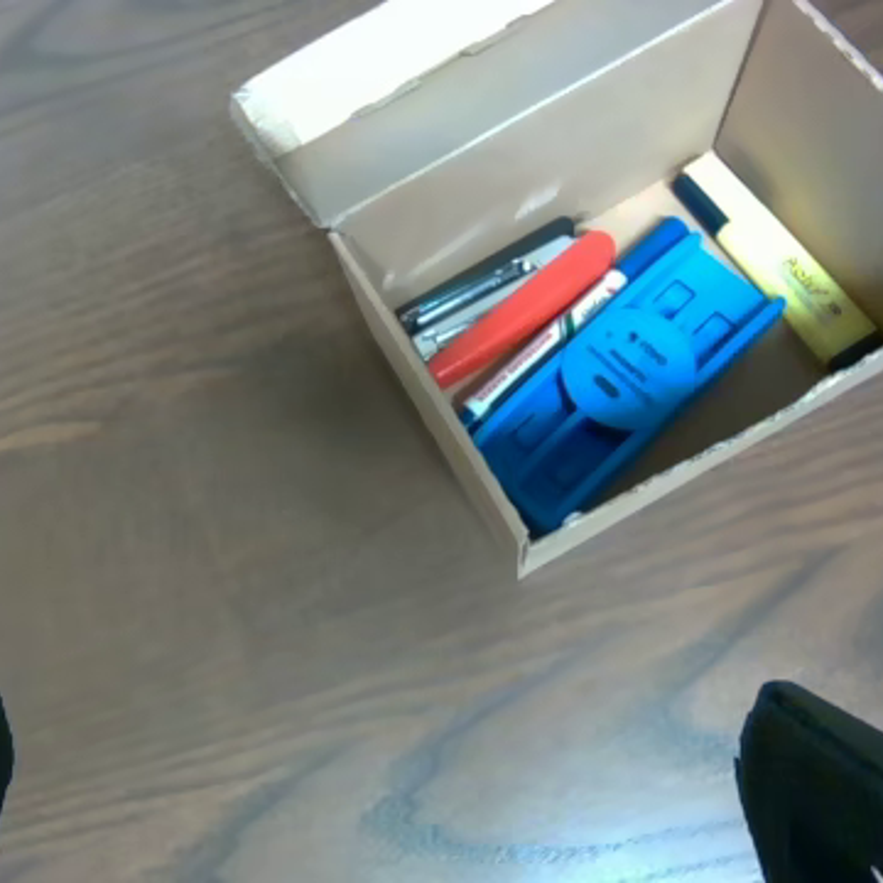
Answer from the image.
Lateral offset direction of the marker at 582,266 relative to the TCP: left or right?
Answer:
Right.
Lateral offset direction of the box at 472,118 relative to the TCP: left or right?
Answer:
Right.
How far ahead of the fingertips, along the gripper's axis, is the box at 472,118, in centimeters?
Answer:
Approximately 24.0 centimeters.
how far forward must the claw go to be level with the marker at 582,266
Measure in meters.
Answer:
Approximately 0.289 meters.
